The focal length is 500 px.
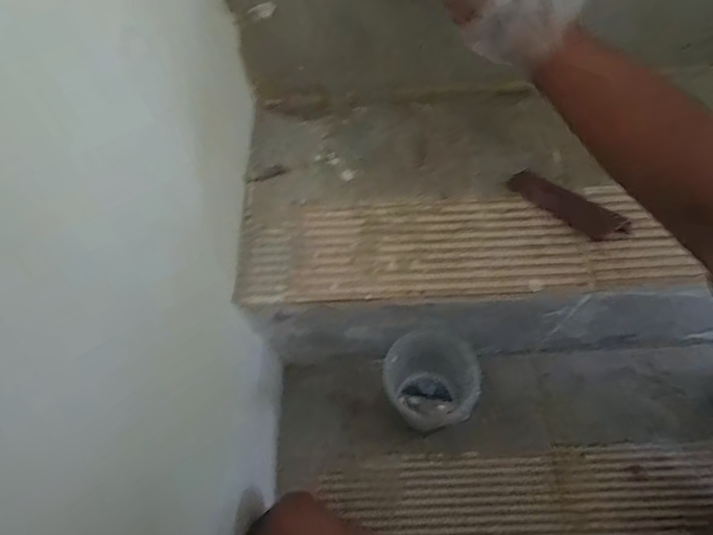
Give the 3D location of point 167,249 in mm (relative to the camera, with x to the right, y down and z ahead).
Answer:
(-177, -17, 470)

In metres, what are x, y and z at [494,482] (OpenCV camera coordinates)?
(0.162, 0.250, 0.573)

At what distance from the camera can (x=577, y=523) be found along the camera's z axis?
54.3cm

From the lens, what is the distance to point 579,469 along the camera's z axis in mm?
561

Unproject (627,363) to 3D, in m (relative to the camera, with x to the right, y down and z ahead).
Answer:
(0.346, 0.122, 0.622)

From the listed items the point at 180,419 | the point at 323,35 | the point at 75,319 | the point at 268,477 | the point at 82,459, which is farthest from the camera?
the point at 268,477

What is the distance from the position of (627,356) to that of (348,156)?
43.4 cm

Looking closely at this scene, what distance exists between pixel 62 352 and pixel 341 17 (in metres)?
0.37

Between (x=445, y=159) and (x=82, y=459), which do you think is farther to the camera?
(x=445, y=159)

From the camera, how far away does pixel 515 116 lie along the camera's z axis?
512 millimetres

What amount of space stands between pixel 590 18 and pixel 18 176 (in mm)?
506

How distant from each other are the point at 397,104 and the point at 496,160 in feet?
0.42

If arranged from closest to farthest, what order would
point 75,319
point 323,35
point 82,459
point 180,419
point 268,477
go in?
point 82,459
point 75,319
point 180,419
point 323,35
point 268,477

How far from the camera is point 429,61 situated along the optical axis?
51.7cm

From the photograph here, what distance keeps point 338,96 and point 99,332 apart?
12.79 inches

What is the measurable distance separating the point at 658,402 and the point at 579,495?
0.521 feet

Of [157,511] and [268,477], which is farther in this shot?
[268,477]

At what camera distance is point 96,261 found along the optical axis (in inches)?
16.32

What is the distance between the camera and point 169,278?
0.47 m

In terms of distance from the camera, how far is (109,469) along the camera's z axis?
0.36m

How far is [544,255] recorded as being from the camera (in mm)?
451

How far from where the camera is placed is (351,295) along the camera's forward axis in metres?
0.45

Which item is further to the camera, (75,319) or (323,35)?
(323,35)
